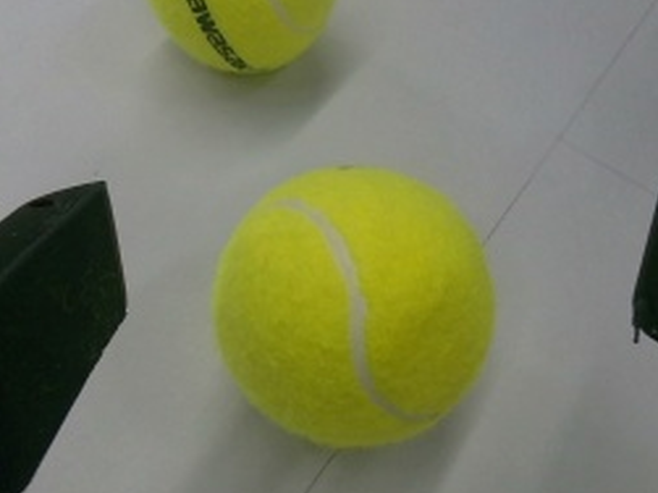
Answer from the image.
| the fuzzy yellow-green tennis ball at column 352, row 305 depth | 10.8 centimeters |
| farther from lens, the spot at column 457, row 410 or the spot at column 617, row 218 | the spot at column 617, row 218 |
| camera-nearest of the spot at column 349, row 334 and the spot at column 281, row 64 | the spot at column 349, row 334 |
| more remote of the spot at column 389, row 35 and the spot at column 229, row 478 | the spot at column 389, row 35 |
